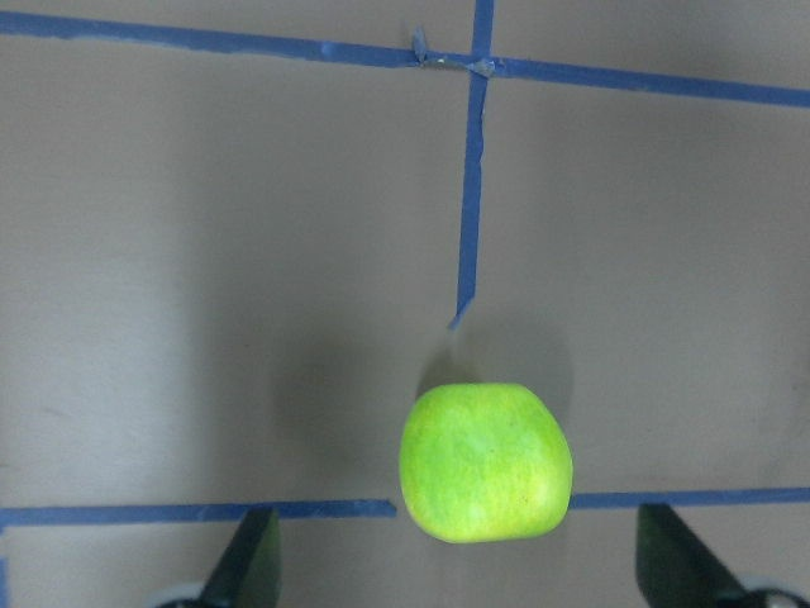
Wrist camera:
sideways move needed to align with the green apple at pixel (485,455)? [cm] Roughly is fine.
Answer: Right: 2 cm
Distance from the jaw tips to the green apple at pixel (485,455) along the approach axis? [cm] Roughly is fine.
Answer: 10 cm
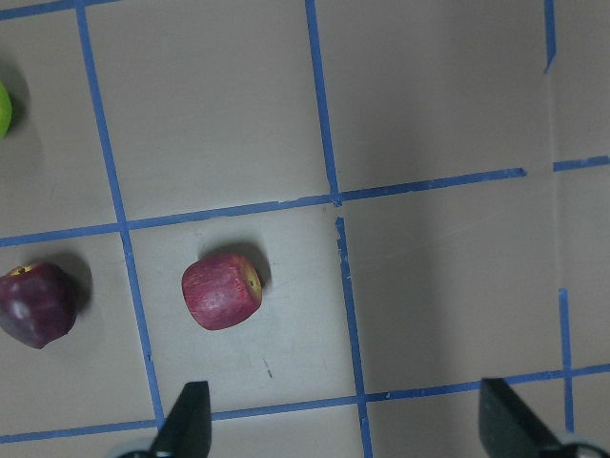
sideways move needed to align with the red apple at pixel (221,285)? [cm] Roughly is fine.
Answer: Left: 10 cm
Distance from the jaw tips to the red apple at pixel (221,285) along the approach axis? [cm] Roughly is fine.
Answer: 27 cm
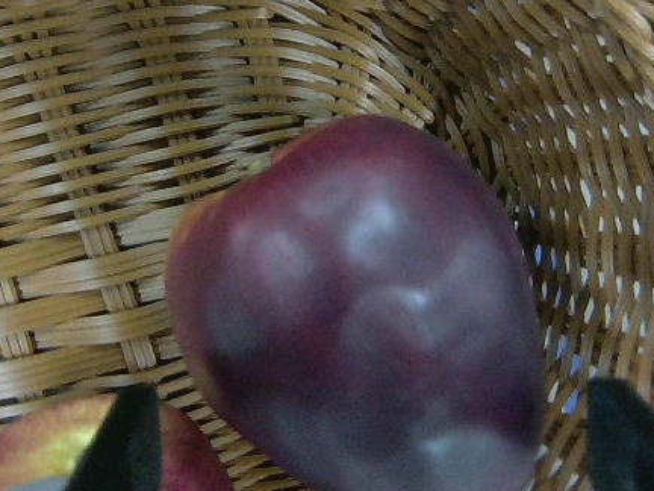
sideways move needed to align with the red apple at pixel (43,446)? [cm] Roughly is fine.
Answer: Left: 8 cm
